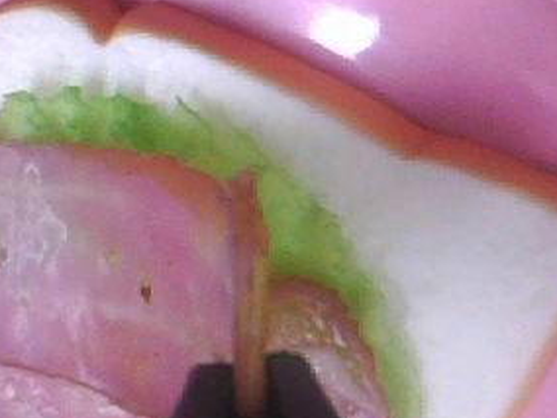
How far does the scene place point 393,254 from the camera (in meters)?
0.170

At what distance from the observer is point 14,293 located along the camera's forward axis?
18.4cm

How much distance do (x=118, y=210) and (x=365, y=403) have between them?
5.5cm

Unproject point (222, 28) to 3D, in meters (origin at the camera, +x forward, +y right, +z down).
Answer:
(0.187, -0.011, -0.035)

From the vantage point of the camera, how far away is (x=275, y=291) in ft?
0.561

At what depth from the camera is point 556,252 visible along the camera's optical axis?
6.46 inches

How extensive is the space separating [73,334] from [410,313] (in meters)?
0.062

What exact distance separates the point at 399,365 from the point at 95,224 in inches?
2.34

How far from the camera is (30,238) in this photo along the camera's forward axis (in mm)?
180

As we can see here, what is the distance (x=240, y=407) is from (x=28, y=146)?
0.093m

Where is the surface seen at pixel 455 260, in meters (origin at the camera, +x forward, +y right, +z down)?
(0.168, 0.030, 0.009)

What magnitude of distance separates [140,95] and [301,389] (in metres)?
0.084

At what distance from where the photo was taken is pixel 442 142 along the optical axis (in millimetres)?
174

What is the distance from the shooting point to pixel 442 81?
0.180 metres

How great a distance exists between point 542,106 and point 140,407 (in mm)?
91

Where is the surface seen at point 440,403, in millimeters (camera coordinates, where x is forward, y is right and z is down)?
(175, 28, 34)

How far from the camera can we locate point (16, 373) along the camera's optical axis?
19.4 cm

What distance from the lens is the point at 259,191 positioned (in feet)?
0.564
